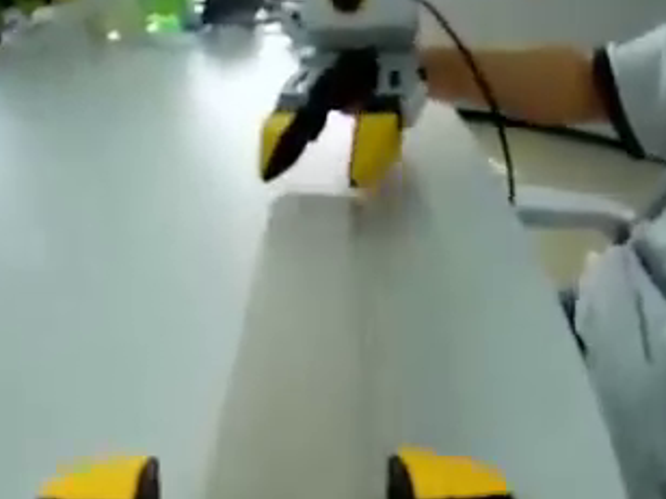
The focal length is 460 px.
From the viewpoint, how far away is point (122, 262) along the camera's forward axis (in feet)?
0.82

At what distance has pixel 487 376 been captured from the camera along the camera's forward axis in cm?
21.2

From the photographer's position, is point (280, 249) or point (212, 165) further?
point (212, 165)

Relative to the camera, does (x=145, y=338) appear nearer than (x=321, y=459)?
No

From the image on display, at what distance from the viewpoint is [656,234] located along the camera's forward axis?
0.31 meters

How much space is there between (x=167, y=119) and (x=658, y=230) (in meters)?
0.46

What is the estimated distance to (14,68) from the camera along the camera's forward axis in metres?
0.59

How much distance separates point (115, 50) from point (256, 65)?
27.7 centimetres

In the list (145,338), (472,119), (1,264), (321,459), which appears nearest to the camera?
(321,459)

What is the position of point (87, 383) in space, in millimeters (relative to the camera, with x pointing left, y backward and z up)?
(115, -185, -64)

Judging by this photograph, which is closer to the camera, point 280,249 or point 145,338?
point 145,338

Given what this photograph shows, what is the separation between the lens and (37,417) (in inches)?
6.51

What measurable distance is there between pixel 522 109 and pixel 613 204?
257mm

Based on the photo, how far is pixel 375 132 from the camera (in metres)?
0.24

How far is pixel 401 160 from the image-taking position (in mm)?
374

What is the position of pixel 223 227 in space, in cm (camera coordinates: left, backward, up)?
(7.0, -28.5, 1.4)

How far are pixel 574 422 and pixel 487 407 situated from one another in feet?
0.16

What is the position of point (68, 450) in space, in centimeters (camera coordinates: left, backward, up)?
(11.2, -15.7, -8.7)

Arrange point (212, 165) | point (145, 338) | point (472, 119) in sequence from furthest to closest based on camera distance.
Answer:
1. point (472, 119)
2. point (212, 165)
3. point (145, 338)

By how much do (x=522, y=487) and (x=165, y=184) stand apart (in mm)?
302

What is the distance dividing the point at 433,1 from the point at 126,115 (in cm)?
218.2

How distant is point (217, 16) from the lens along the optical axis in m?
0.69

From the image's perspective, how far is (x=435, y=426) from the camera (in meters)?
0.19
